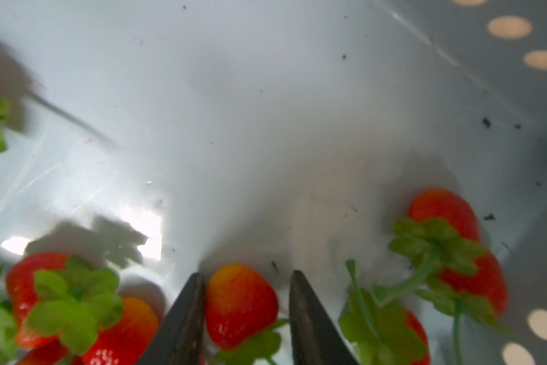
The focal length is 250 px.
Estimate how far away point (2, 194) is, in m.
0.085
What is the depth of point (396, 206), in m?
0.098
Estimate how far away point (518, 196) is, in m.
0.102
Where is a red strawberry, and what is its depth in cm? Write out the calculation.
Position in the image: (240, 297)
Endpoints: (206, 321), (268, 283)
Size in the image = √((268 − 206)² + (321 − 283)²) = 73 px
Real size ≈ 2.4 cm
Depth = focal length × real size ÷ size in the image = 250 × 2.4 ÷ 73 = 8.2 cm
